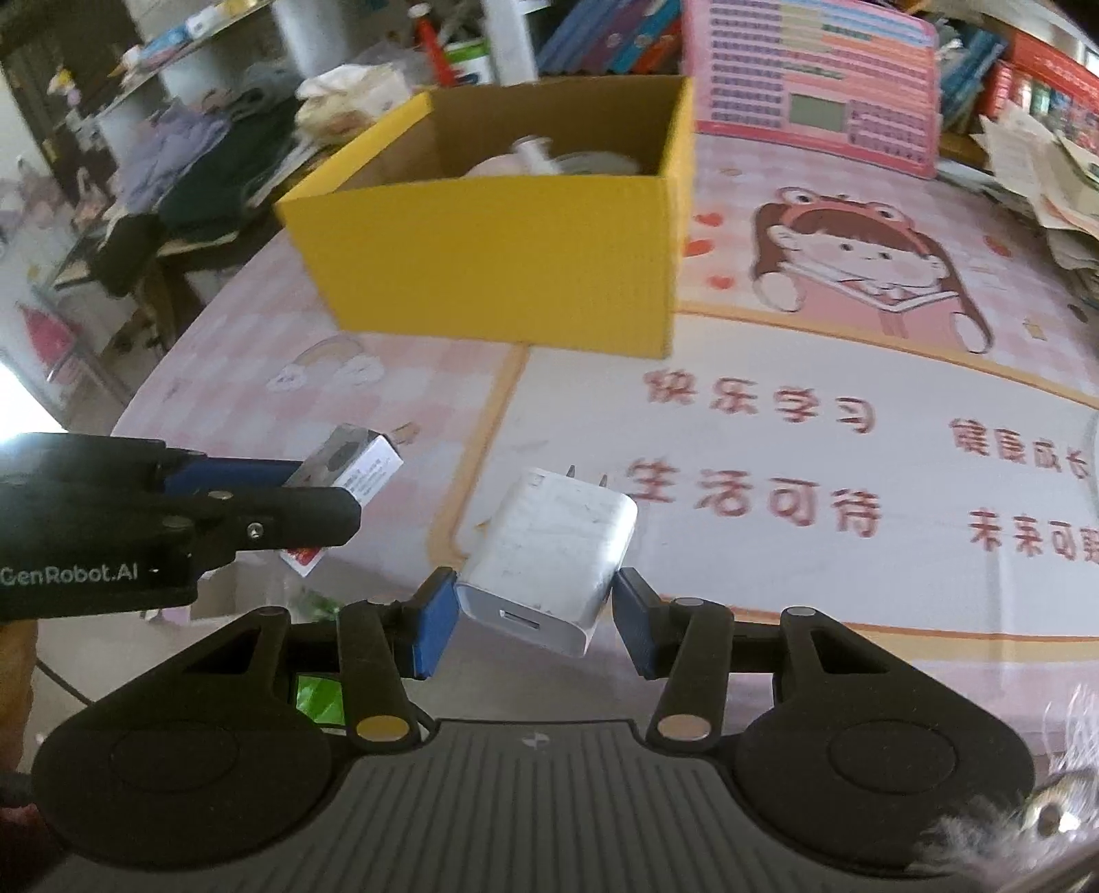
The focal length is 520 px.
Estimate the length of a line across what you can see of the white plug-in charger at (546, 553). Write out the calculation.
True size: about 5.0 cm
Endpoints: (513, 636), (576, 480)
Apparent size = sqrt((576 - 513)^2 + (636 - 480)^2) = 168 px
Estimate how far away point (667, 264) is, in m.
0.239
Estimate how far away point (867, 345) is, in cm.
28.0
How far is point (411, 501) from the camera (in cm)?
27.0
